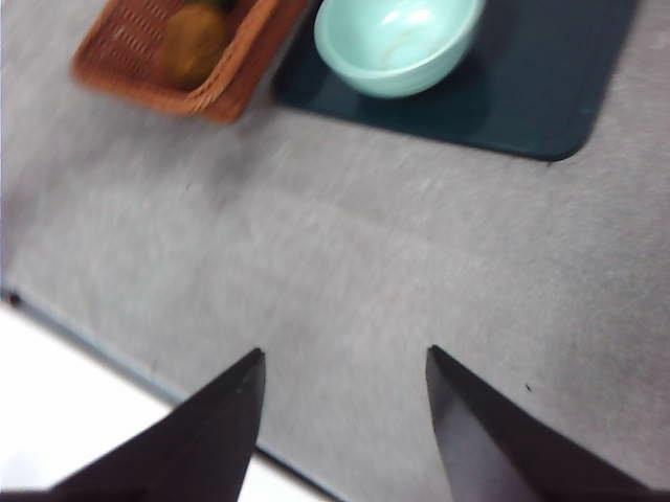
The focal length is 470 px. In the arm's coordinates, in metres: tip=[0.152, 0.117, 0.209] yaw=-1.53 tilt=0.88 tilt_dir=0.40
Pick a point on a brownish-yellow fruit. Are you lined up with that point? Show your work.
Brownish-yellow fruit: pixel (199, 33)
Going straight down, the gripper lands at: (463, 424)
Offset right in the picture ≈ -0.200 m
Offset up in the picture ≈ 0.342 m
Picture right, in the arm's axes = (cos(yaw), sin(yaw)) = (cos(-1.53), sin(-1.53)) = (0.041, -0.999)
Picture up, in the arm's axes = (-sin(yaw), cos(yaw)) = (0.999, 0.041)
Move = offset right * picture right + offset up * picture up = -0.200 * (0.041, -0.999) + 0.342 * (0.999, 0.041) = (0.333, 0.214) m
Goal = tip + move = (0.152, 0.117) + (0.333, 0.214) = (0.485, 0.331) m
Length of the move = sqrt(0.333^2 + 0.214^2) = 0.396 m
Lined up (within 0.02 m)? 0.396 >= 0.02, so no
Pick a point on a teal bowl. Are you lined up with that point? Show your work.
Teal bowl: pixel (389, 47)
Going straight down, the gripper lands at: (463, 424)
Offset right in the picture ≈ -0.030 m
Offset up in the picture ≈ 0.300 m
Picture right, in the arm's axes = (cos(yaw), sin(yaw)) = (cos(-1.53), sin(-1.53)) = (0.041, -0.999)
Picture up, in the arm's axes = (-sin(yaw), cos(yaw)) = (0.999, 0.041)
Move = offset right * picture right + offset up * picture up = -0.030 * (0.041, -0.999) + 0.300 * (0.999, 0.041) = (0.298, 0.042) m
Goal = tip + move = (0.152, 0.117) + (0.298, 0.042) = (0.450, 0.159) m
Length of the move = sqrt(0.298^2 + 0.042^2) = 0.301 m
Lined up (within 0.02 m)? 0.301 >= 0.02, so no
